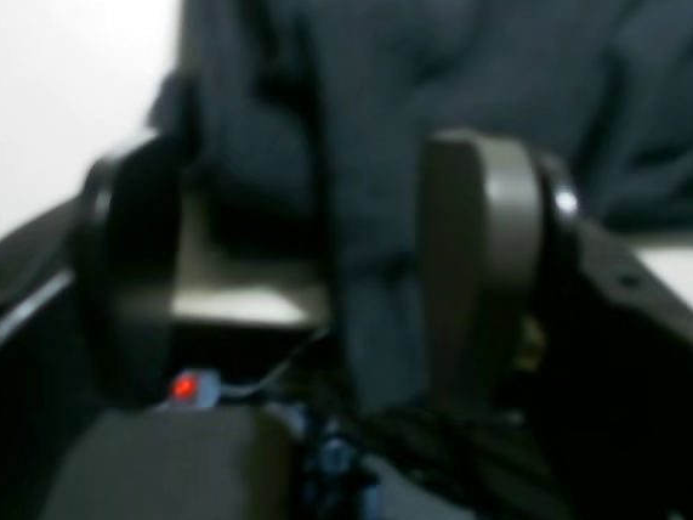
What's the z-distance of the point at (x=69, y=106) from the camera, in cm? About 14.0 centimeters from the camera.
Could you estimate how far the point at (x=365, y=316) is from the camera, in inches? Estimated at 6.2 inches.
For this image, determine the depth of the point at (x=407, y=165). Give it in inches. 5.9 inches.
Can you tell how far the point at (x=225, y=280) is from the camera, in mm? Maybe 153 millimeters.
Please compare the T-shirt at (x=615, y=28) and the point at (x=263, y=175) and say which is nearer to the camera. Closer: the point at (x=263, y=175)
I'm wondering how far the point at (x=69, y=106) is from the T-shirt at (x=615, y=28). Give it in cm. Roughly 13.7 centimeters in a straight line.
